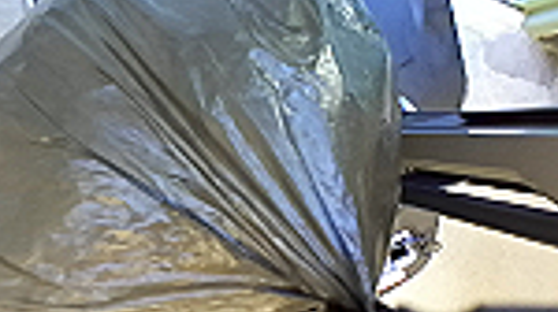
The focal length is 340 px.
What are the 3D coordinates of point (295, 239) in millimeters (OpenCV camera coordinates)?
(6, 31, 125)

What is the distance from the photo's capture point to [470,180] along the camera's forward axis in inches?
8.90

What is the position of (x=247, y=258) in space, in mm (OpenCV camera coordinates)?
(-12, 39, 128)

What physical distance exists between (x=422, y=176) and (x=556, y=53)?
56.74 inches

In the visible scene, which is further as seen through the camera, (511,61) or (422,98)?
(511,61)

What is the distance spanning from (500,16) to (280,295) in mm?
1317

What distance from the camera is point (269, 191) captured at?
128mm

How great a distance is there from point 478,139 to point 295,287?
153mm

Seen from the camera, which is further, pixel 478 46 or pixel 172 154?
pixel 478 46

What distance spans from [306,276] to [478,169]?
0.479 feet

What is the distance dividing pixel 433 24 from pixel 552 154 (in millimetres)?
494

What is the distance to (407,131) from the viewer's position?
250 mm

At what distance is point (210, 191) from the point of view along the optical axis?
131 mm

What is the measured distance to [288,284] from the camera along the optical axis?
12.7cm

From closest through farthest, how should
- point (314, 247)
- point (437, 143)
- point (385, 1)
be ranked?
point (314, 247)
point (437, 143)
point (385, 1)

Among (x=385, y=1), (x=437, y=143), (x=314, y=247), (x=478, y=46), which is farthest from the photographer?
(x=478, y=46)

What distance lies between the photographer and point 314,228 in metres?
0.12

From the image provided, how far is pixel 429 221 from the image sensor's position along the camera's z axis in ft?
1.85

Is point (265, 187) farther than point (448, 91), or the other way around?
point (448, 91)

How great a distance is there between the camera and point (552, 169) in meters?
0.17

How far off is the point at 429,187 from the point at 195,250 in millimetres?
186

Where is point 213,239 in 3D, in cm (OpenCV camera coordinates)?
(-2.5, 3.2, 13.0)

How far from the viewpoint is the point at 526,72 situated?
1.19m
